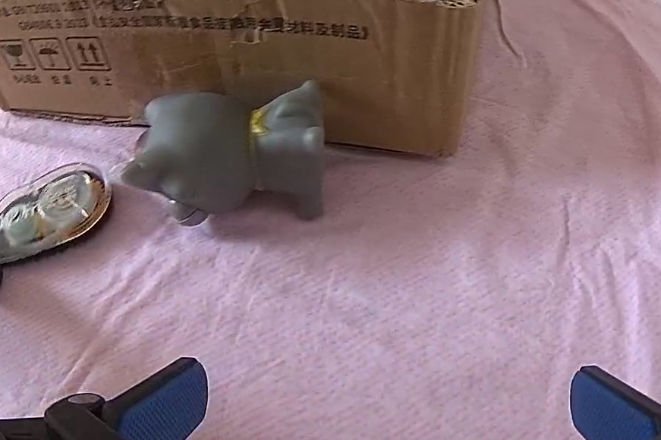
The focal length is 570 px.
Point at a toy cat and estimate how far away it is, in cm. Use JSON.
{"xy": [205, 152], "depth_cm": 19.0}
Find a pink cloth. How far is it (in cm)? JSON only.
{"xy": [391, 350], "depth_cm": 18.8}
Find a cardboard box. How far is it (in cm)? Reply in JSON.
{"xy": [66, 49], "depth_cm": 21.6}
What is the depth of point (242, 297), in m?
0.20
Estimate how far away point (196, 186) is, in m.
0.19
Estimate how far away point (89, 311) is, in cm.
19.2
